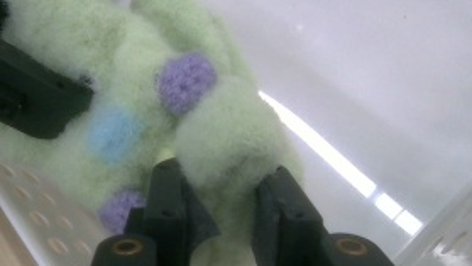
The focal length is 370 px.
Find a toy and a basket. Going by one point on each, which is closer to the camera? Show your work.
Toy: pixel (178, 107), depth ≈ 8.7 cm
Basket: pixel (389, 46), depth ≈ 15.8 cm
Depths: 8.7 < 15.8
Closer to the camera: toy
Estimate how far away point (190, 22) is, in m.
0.104
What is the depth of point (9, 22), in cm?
12.0
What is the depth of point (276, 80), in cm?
17.1
